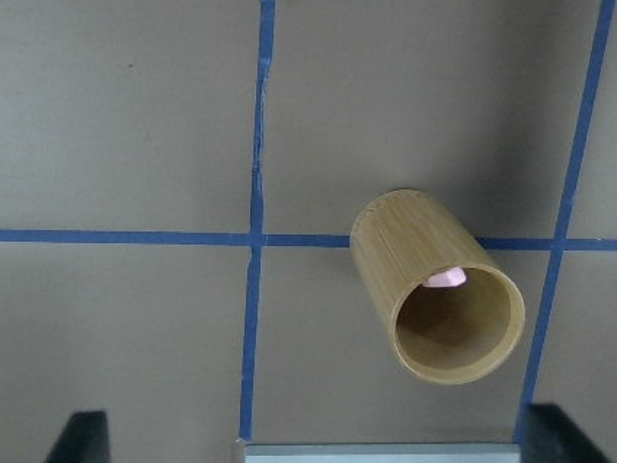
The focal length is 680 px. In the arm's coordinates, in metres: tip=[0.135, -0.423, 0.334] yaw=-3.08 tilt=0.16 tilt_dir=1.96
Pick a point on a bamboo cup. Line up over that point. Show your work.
Bamboo cup: at (453, 334)
Spot straight below the gripper: (252, 135)
Gap right in the picture ≈ 0.127 m
Gap up in the picture ≈ -0.121 m
Picture right, in the arm's axes = (cos(yaw), sin(yaw)) = (cos(-3.08), sin(-3.08)) = (-0.998, -0.062)
Picture up, in the arm's axes = (-sin(yaw), cos(yaw)) = (0.062, -0.998)
Move = gap right × picture right + gap up × picture up = 0.127 × (-0.998, -0.062) + (-0.121) × (0.062, -0.998) = (-0.134, 0.113) m
Goal = tip + move = (0.135, -0.423) + (-0.134, 0.113) = (0.001, -0.310) m
Length of the move = √((-0.134)² + 0.113²) = 0.175 m
Lined up before moving (within 0.02 m)? 0.175 ≥ 0.02, so no
